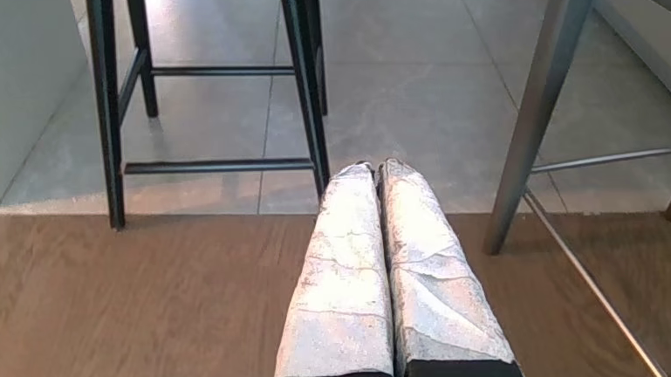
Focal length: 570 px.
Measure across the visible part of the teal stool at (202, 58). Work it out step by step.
Real size ~ 35.9 cm
Edge pixels: (91, 59), (322, 57)
Size in the image = sqrt((322 - 91)**2 + (59 - 57)**2) = 231 px
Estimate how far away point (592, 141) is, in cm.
128.5
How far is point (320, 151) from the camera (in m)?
1.006
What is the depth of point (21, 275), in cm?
99.2
